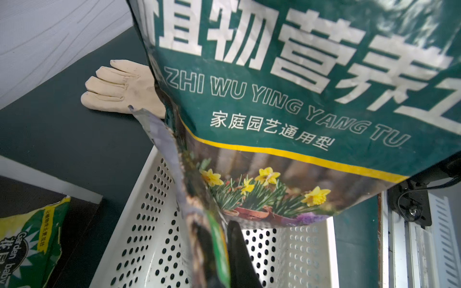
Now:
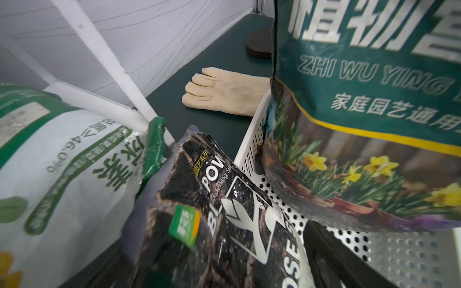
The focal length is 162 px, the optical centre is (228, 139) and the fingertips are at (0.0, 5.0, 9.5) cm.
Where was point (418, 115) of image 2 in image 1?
[286, 131]
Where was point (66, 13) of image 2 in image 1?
out of view
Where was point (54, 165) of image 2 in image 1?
out of view
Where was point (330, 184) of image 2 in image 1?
[231, 196]
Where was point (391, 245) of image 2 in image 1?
[292, 233]
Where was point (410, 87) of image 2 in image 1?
[276, 105]
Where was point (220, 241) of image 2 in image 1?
out of view
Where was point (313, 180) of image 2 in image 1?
[216, 195]
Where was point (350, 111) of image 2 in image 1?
[231, 129]
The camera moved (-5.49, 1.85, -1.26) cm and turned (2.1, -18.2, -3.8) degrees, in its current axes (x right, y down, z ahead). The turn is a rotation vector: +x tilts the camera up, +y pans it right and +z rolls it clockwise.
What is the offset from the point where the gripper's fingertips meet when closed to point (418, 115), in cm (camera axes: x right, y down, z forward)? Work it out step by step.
In image 1: (286, 131)
Lens distortion: small
Without the rotation = (286, 131) rotated by (-2.1, 18.2, 3.8) degrees = (354, 143)
Disparity in x = 354 - 418 = -64 px
Pixels from centre = 354 - 228 = 126 px
Depth = (focal length × move right - pixels from centre × move ahead) / disparity = (162 × (-5.49) - 126 × (-1.26)) / (-64) = (-889.38 - (-158.76)) / (-64) = -730.62 / (-64) = 11.4 cm
Right of the camera ≈ 13.5 cm
Down from the camera ≈ -1.6 cm
Offset = (right, down, depth) - fingertips = (13.5, -1.6, 11.4) - (0.0, 5.0, 9.5) = (13.5, -6.6, 1.9) cm
Between the fingers? no
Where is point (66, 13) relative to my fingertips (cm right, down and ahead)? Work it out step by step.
In image 1: out of view, so can't triangulate
Depth ≈ 8.5 cm
Right of the camera ≈ -8.5 cm
Down from the camera ≈ -6.3 cm
Offset = (right, down, depth) - fingertips = (-8.5, -6.3, 8.5) - (0.0, 5.0, 9.5) = (-8.5, -11.3, -1.0) cm
Between the fingers? no
